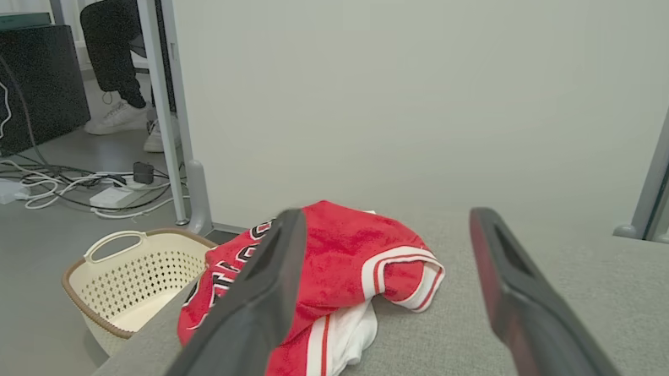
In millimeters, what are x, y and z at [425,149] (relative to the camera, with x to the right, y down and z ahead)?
(184, -80, 821)

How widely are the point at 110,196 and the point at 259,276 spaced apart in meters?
1.522

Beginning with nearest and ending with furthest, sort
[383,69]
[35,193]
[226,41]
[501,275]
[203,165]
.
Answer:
1. [501,275]
2. [383,69]
3. [226,41]
4. [203,165]
5. [35,193]

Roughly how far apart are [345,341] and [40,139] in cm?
180.6

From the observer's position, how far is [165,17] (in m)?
0.913

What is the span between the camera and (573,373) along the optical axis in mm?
59

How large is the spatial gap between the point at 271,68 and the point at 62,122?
1310 mm

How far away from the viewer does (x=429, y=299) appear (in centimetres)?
34.2

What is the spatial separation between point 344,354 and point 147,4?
0.901m

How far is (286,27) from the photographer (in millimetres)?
830

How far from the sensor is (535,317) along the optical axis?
0.069 meters

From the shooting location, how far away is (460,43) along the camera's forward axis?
723mm

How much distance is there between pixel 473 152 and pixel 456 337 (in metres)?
0.542

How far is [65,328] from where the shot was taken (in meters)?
0.914

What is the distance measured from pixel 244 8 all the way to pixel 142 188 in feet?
2.904

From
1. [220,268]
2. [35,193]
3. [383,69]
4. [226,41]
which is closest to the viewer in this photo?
[220,268]

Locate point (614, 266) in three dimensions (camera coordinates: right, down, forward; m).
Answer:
(0.290, 0.082, 0.390)

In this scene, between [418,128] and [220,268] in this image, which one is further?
[418,128]

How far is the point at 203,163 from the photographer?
3.384 ft

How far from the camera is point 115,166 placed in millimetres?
1630

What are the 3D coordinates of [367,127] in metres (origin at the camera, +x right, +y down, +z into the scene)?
(0.070, -0.126, 0.848)

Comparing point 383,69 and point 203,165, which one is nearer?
point 383,69
